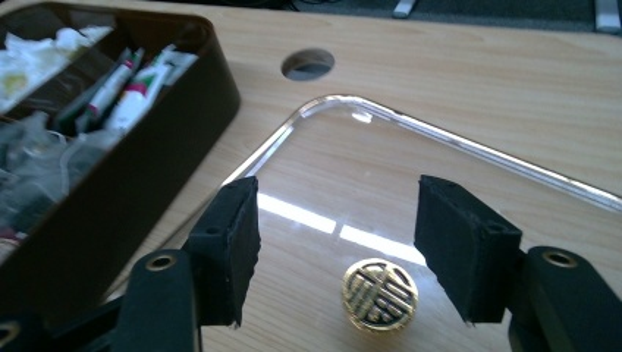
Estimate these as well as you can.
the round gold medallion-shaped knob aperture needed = 3.5cm
